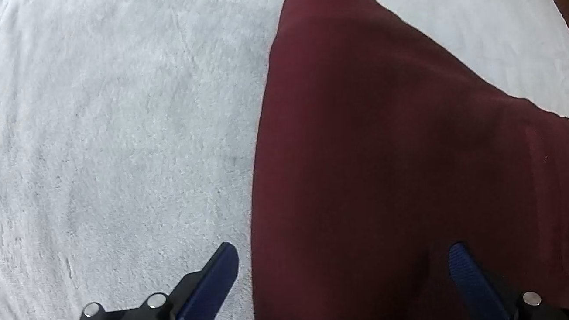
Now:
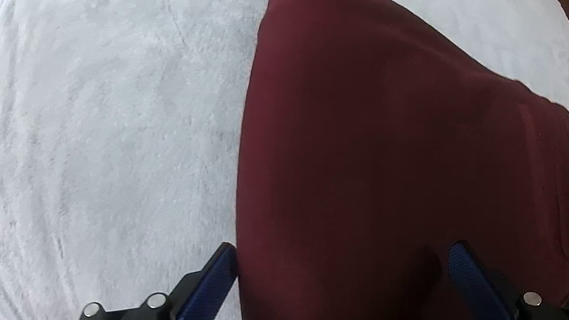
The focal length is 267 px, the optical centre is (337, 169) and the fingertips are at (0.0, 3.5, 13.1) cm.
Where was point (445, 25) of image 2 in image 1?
[451, 42]
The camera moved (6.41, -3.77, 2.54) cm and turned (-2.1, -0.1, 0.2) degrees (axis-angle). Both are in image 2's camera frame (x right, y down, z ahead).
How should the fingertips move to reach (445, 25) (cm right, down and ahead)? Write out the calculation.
In image 1: (451, 42)
Lens distortion: too large to triangulate
Depth ≈ 25.3 cm
Right of the camera ≈ 12.3 cm
Down from the camera ≈ -16.3 cm
Offset = (right, down, depth) − fingertips = (12.3, -16.3, 25.3) − (0.0, 3.5, 13.1) = (12.3, -19.8, 12.2) cm
Between the fingers? no
